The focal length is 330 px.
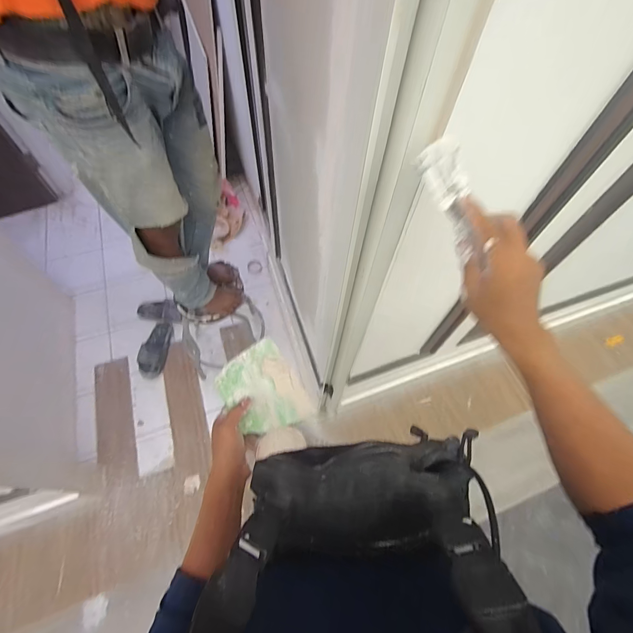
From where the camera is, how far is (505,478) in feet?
4.718

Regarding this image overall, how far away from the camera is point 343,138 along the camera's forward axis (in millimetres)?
439

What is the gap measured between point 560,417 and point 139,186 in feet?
2.429

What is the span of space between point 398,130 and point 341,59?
0.103 metres

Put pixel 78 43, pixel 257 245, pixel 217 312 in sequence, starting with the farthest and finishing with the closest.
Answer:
pixel 257 245 > pixel 217 312 > pixel 78 43

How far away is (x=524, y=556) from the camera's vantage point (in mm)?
1319

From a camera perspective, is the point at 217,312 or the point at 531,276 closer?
the point at 531,276

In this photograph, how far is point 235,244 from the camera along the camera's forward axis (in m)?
2.084

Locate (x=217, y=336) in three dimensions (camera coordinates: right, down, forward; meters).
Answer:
(-0.535, 0.108, 1.784)

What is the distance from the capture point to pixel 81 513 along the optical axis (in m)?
1.316

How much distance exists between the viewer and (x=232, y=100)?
5.981ft

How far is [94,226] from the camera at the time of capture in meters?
2.095

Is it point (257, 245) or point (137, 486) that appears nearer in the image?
point (137, 486)

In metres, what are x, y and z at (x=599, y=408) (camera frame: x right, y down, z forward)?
(0.266, 0.086, 0.312)

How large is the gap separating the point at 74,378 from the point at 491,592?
1922mm

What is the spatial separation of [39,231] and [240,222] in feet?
4.040

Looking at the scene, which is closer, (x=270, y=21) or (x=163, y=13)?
(x=163, y=13)

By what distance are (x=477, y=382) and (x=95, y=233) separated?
2.361 meters

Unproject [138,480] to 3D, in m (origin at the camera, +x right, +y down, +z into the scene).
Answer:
(-0.758, 0.696, 1.411)

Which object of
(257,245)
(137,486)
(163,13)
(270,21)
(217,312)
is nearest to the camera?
(163,13)

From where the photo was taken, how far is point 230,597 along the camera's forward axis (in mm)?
244

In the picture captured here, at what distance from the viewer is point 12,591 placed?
1.203 metres

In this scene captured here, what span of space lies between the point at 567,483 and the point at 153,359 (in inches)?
66.53
